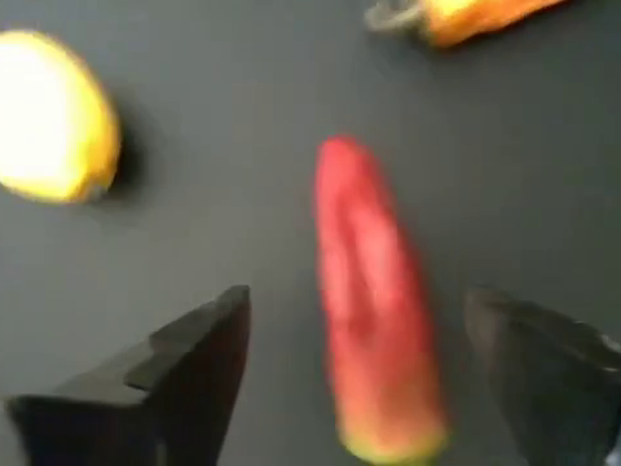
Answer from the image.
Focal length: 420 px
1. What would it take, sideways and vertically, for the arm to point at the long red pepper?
right 0.015 meters; down 0.053 meters
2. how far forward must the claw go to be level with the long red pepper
~0.014 meters
